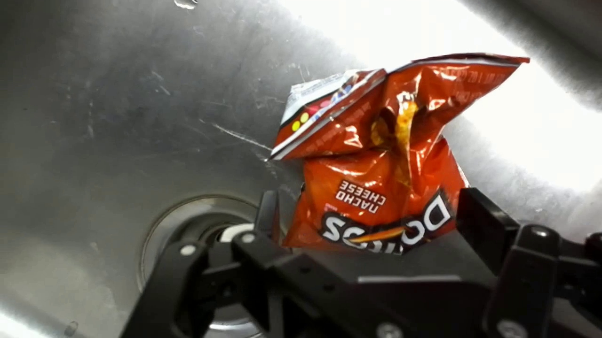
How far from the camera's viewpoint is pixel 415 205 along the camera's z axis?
7.28 inches

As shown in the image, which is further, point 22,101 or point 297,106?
point 22,101

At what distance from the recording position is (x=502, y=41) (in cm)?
21.2

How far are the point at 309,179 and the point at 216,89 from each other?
0.090 meters

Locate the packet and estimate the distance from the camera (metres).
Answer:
(357, 175), 0.185 metres

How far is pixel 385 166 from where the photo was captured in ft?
0.595

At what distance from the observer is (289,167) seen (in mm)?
237

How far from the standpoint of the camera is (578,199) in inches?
8.99

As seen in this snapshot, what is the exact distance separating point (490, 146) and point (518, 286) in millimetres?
167

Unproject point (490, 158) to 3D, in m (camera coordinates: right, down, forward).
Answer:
(0.124, -0.004, 0.228)

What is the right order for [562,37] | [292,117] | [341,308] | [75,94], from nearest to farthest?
1. [341,308]
2. [292,117]
3. [562,37]
4. [75,94]

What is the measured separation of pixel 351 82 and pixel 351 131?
24 millimetres

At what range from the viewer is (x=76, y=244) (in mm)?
250

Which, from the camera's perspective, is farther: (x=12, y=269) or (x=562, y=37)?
(x=12, y=269)

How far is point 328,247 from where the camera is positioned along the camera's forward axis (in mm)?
210

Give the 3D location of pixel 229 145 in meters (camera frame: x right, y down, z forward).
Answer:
(-0.051, -0.014, 0.236)

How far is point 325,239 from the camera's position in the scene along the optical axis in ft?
0.661

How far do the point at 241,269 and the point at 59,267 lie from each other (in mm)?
218
